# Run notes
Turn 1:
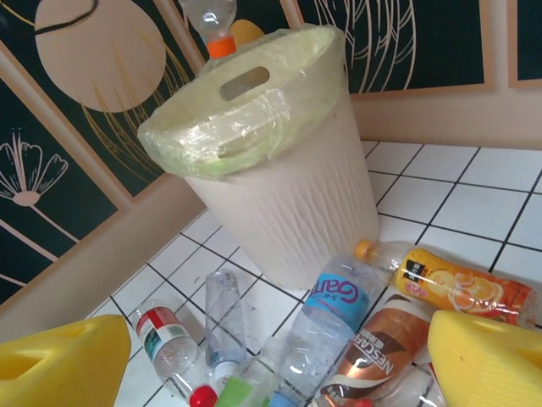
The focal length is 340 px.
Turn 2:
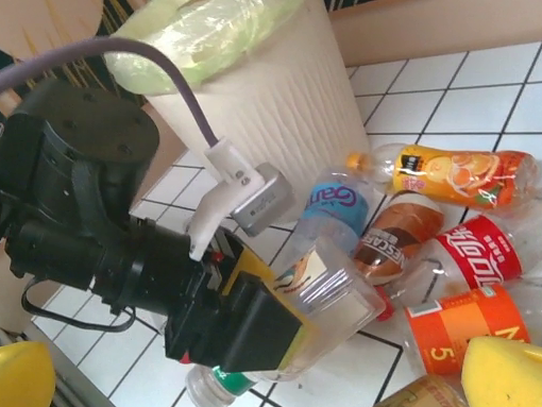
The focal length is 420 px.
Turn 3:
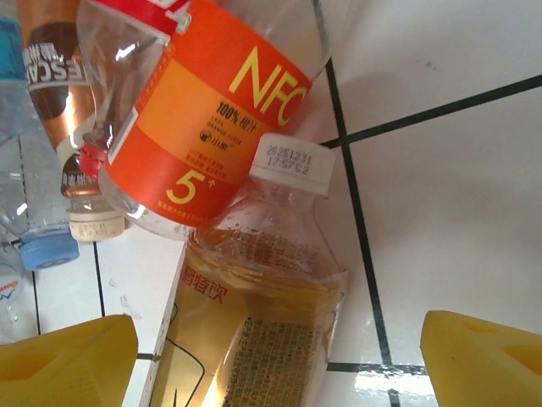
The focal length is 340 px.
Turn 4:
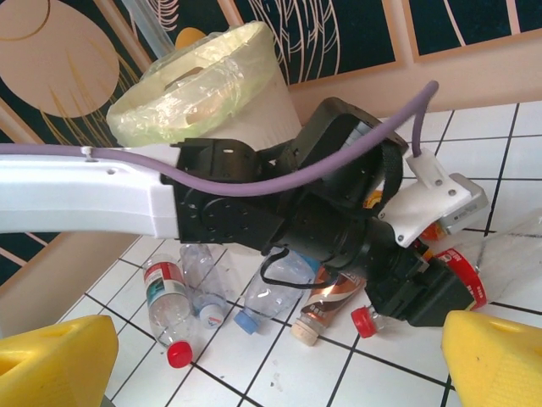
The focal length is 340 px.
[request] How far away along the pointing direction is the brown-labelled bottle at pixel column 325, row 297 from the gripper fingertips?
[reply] 0.24 metres
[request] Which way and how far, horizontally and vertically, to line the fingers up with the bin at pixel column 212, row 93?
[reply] Left by 0.07 metres / up by 0.02 metres
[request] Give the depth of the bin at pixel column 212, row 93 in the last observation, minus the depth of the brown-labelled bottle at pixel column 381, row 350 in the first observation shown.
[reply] 0.05 metres
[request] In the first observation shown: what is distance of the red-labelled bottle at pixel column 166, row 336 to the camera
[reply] 0.47 metres
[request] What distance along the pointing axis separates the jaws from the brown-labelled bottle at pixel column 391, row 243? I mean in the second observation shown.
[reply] 0.28 metres
